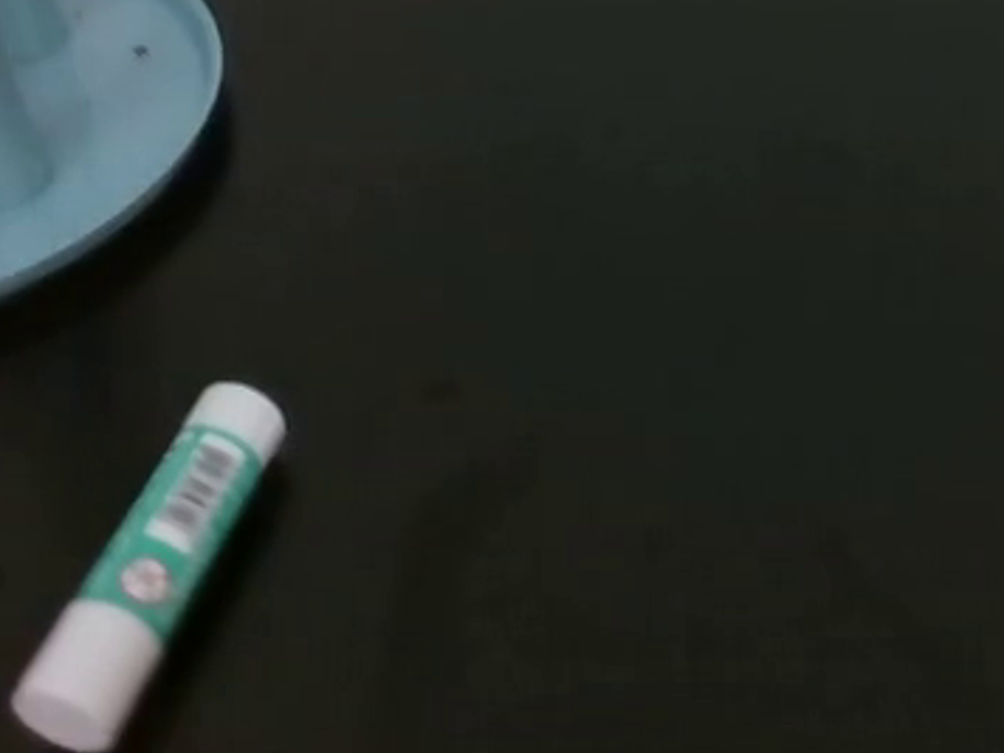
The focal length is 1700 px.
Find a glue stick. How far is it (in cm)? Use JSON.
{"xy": [77, 698], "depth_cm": 29.5}
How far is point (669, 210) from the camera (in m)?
0.420
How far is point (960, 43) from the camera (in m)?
0.475
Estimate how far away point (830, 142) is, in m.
0.441
